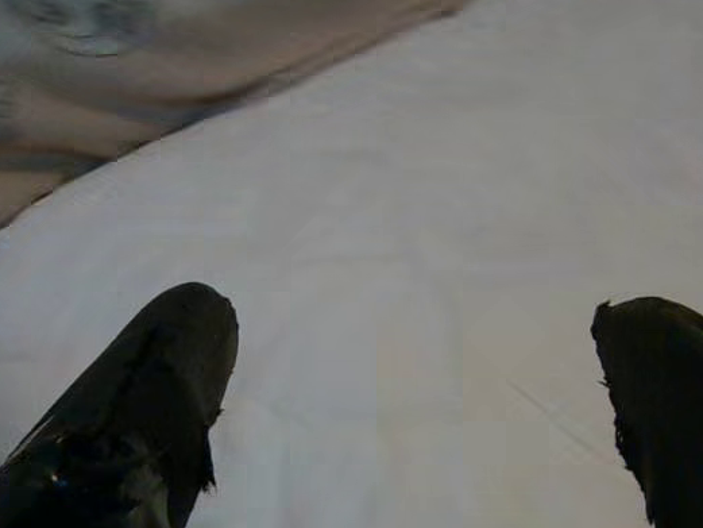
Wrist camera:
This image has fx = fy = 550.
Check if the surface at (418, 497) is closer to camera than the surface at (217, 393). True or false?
False.
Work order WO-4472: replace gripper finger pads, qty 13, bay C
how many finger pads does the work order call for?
The work order calls for 13 finger pads.
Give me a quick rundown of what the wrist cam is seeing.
The view is mostly a plain, pale surface that looks like a sheet or cloth. Two dark gripper fingers with ragged edges come in from the bottom corners, with nothing held between them. A brownish, patterned piece of what looks like fabric covers the top left corner.
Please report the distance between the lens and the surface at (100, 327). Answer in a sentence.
The surface at (100, 327) has a depth from the camera of 29.4 centimetres.
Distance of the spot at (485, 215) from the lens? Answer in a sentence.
The range from the camera to the spot at (485, 215) is 34.5 centimetres.
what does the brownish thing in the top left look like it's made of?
It looks like soft fabric, with folds and a stitched-looking edge.
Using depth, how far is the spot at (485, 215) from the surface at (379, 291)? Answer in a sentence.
Between the spot at (485, 215) and the surface at (379, 291), the distance is 9.4 centimetres.
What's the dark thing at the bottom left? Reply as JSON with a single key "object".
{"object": "gripper finger"}
